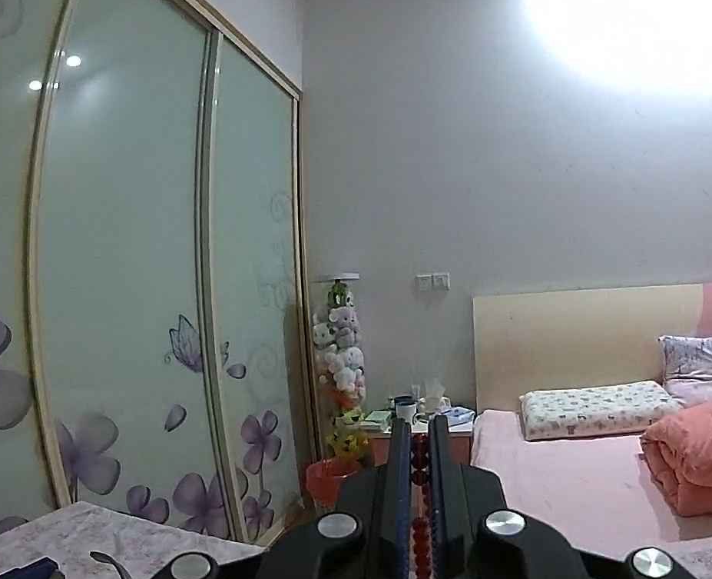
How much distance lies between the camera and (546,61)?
7.106 ft

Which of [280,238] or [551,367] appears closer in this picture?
[551,367]

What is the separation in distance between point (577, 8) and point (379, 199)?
1.588m

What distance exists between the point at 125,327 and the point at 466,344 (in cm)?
155.5

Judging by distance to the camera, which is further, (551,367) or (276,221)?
(276,221)

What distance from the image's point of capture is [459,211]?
2.281 m

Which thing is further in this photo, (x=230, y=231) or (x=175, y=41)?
(x=230, y=231)

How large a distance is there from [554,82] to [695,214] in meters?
1.000

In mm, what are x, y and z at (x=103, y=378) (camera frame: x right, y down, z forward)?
(-723, 238, 1190)

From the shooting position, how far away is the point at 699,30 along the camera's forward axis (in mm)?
1886

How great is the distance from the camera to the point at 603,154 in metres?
2.069

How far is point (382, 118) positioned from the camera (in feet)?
7.950

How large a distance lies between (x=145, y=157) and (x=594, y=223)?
77.17 inches

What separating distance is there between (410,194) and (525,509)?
64.71 inches

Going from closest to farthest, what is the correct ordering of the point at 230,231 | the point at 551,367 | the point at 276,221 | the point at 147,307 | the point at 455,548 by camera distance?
the point at 455,548 < the point at 147,307 < the point at 230,231 < the point at 551,367 < the point at 276,221

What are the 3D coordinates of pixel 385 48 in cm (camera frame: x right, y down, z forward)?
(12.9, -136.5, 243.8)

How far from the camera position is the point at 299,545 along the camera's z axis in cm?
7.3

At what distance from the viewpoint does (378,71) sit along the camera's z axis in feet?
8.013

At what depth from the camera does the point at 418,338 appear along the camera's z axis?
2316 millimetres

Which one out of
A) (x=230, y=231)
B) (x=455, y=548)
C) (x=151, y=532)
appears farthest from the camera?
(x=230, y=231)

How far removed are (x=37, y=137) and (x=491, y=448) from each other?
1768 mm

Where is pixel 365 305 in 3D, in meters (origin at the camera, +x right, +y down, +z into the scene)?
(0.046, 0.081, 2.407)

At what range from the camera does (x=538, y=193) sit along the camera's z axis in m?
2.165
